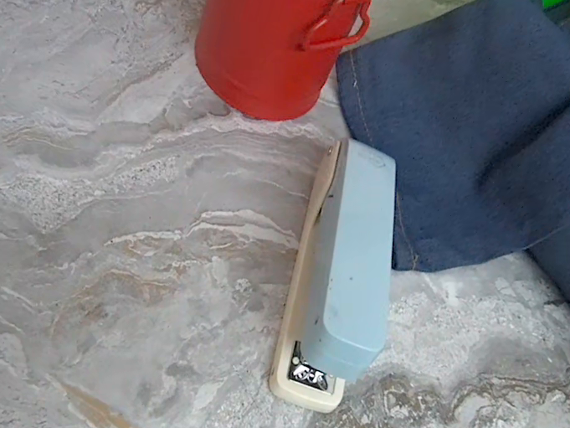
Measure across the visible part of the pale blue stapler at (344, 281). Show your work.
Real size: about 14.0 cm
Opposite edges: (314, 410), (376, 150)
Size in the image = sqrt((376 - 314)^2 + (410 - 150)^2) = 267 px
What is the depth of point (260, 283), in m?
0.32
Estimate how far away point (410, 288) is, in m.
0.35
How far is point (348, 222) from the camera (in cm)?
28.5
